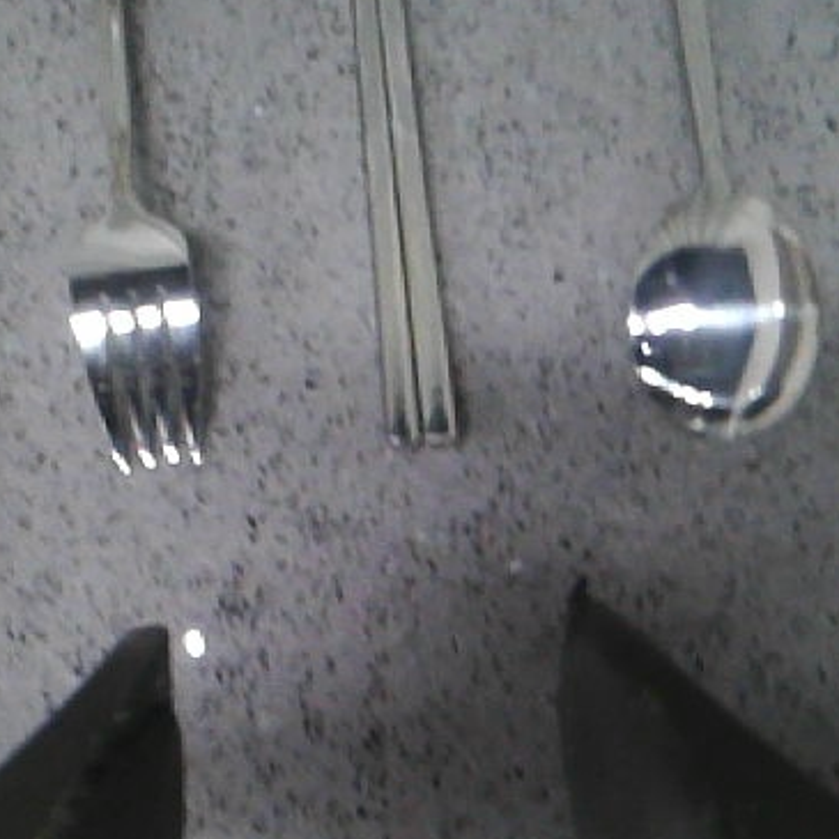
Is the arm lined up on the fork located at (134,297), give or take 0.02 meters? Answer: No
What is the projected distance from the fingertips to the fork located at (134,297) along the approach direction? Give it in m. Answer in a sentence. Answer: Along the gripper's pointing direction, the fork located at (134,297) lies ahead of the fingertips by 0.113 meters.
